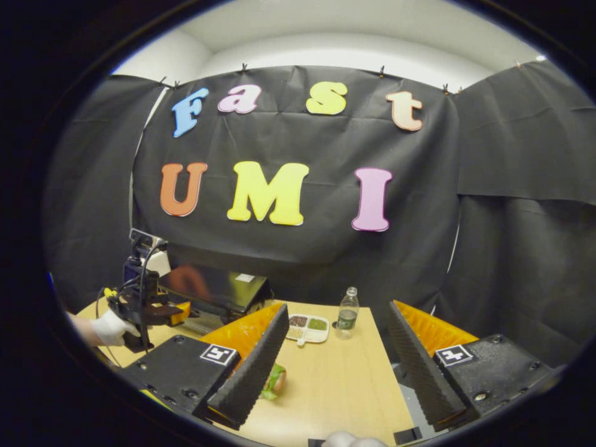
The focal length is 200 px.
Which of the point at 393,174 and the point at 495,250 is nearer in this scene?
the point at 495,250

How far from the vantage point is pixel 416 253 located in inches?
31.06

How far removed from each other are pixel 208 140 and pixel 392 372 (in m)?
1.307

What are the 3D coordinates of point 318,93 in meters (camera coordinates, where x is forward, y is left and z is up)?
(0.801, -0.064, 0.743)

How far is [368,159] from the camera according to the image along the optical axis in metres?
0.798

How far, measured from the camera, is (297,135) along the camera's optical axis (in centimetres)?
84.2

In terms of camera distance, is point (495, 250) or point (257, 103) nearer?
point (495, 250)

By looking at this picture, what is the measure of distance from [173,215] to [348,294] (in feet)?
3.161

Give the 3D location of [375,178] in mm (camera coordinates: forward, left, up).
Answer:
(789, -327, 222)

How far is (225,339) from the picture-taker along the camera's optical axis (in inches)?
3.57

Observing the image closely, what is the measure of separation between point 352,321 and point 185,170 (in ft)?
3.578

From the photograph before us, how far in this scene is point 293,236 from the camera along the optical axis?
0.871 metres

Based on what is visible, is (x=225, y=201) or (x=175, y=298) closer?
(x=175, y=298)

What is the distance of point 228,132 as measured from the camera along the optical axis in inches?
33.98

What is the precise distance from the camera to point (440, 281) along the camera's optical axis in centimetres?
77.9

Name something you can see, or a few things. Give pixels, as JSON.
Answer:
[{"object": "lettuce sandwich", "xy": [274, 381]}]

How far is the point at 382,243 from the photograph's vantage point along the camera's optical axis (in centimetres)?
81.5

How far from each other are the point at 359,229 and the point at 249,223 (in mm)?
488
